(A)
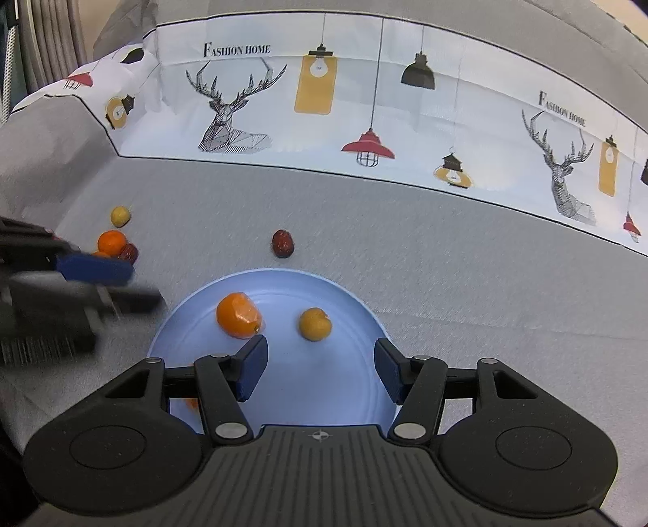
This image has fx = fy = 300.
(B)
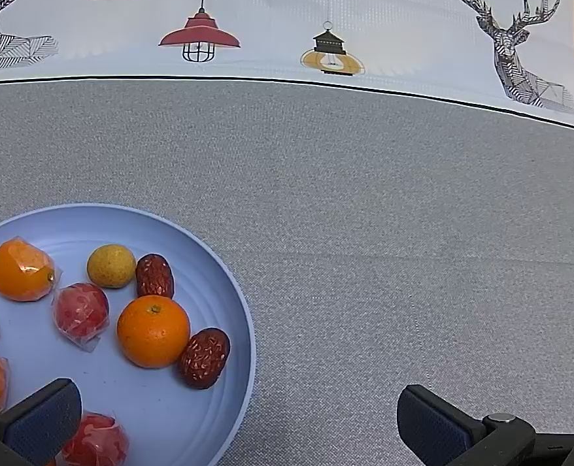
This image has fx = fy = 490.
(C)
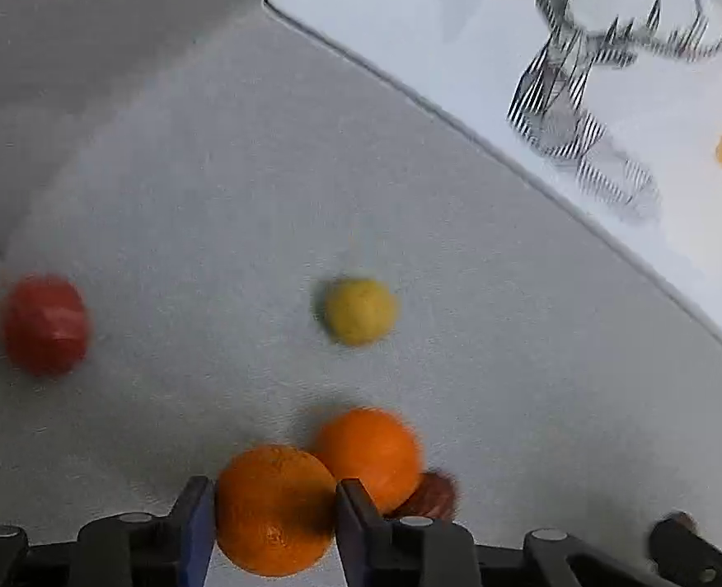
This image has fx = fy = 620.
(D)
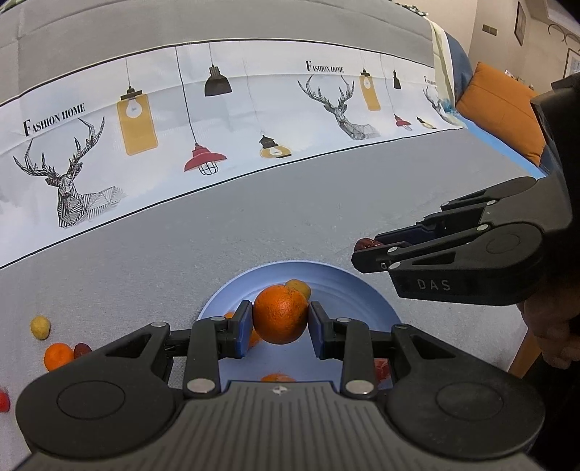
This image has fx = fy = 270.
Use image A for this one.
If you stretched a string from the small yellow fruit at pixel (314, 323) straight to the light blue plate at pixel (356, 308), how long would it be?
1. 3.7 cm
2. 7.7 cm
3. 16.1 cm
1

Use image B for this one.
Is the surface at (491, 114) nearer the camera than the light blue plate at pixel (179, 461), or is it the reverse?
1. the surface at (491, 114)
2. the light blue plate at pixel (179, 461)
2

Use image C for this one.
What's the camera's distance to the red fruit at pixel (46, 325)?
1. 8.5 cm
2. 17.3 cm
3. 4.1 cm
2

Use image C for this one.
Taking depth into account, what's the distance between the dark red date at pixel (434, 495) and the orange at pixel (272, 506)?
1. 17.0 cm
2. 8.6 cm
2

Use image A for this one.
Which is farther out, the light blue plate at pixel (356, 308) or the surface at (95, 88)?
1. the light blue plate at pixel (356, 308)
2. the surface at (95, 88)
2

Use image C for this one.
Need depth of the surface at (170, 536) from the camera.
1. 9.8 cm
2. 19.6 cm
1

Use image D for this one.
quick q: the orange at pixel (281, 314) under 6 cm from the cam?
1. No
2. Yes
1

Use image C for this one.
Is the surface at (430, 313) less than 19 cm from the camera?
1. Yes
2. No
2

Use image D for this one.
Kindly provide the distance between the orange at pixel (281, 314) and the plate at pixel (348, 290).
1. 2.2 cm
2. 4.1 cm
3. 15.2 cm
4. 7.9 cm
3

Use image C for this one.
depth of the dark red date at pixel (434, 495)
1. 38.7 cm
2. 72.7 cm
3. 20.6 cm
3

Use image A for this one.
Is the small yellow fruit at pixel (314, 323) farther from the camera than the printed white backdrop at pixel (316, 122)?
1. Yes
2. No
2

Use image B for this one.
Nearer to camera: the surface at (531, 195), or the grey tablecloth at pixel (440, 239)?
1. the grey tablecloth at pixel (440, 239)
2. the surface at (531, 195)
1

